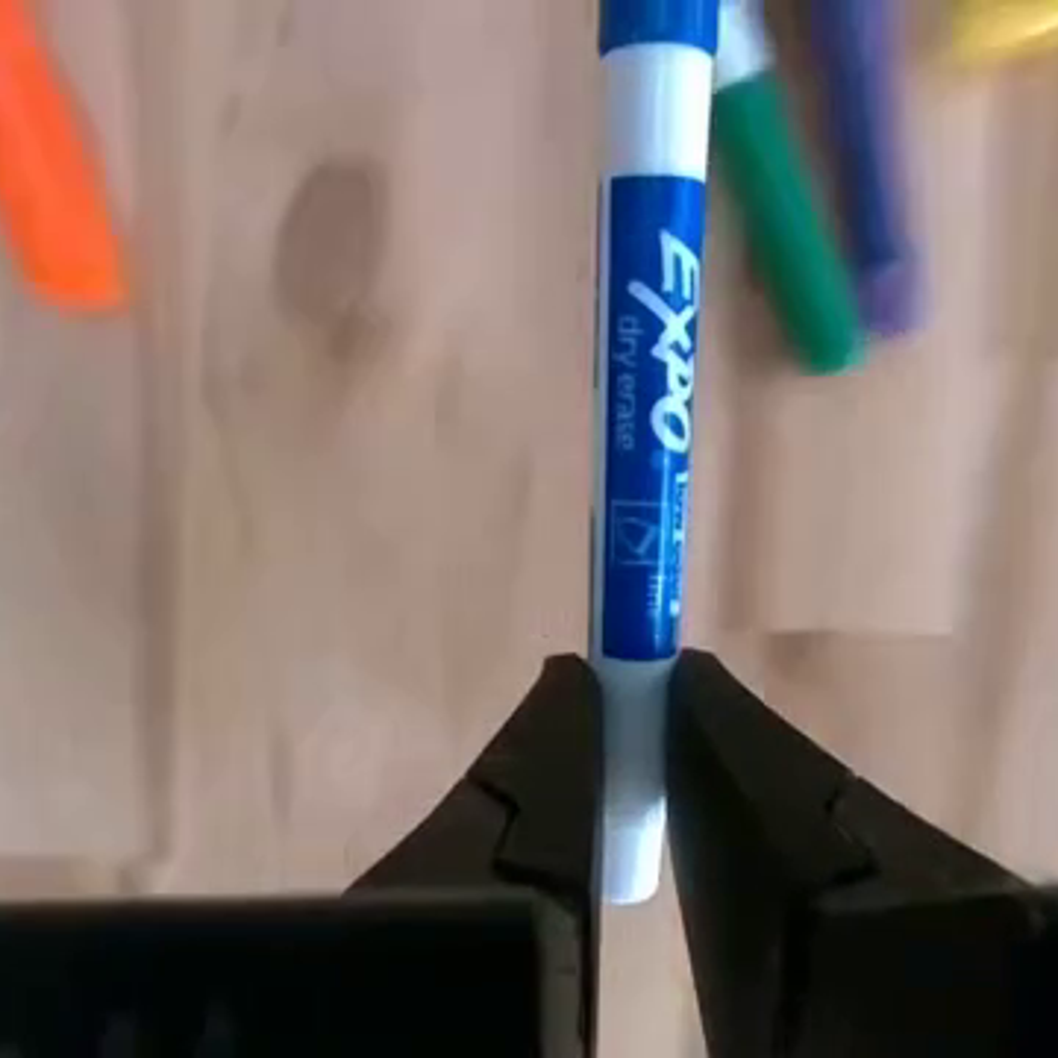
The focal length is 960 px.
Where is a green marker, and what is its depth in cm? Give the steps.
Position in the image: (753, 142)
Edge pixels: (738, 201), (808, 177)
Apparent span = sqrt((808 - 738)**2 + (201 - 177)**2) = 74 px
Actual span ~ 1.1 cm
Distance from the camera = focal length * actual span / apparent span = 960 * 1.1 / 74 = 14.3 cm
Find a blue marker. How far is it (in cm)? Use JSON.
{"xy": [630, 348], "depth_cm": 8.9}
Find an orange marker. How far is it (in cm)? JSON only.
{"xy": [36, 160], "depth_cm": 14.0}
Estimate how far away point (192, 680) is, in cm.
15.5
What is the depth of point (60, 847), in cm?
15.6
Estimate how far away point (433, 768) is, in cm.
16.0
